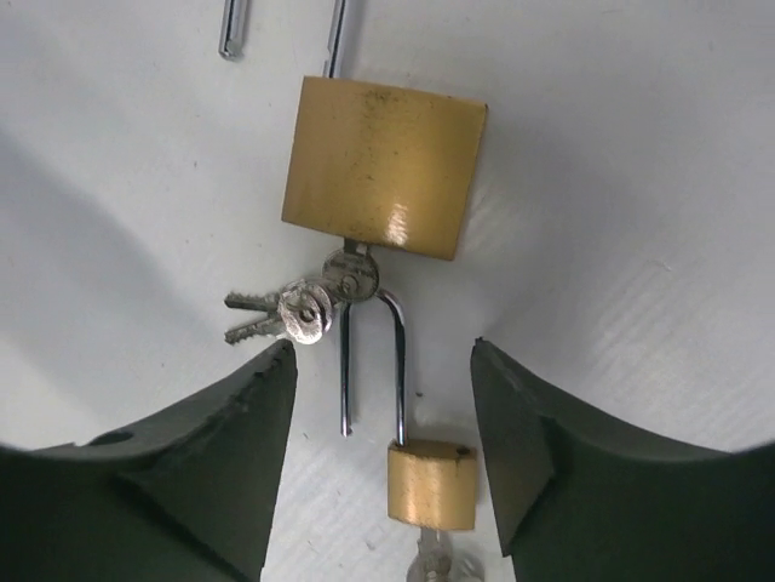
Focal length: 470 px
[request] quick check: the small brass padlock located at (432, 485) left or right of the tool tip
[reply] right
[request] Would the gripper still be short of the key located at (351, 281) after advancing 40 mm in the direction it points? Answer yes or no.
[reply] No.
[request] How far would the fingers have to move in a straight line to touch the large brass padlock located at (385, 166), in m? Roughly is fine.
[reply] 0.06
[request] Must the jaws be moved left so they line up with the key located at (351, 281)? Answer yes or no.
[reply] Yes.
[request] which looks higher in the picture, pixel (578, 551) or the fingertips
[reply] The fingertips.
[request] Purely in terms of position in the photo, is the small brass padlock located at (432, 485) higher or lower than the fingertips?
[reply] Lower.
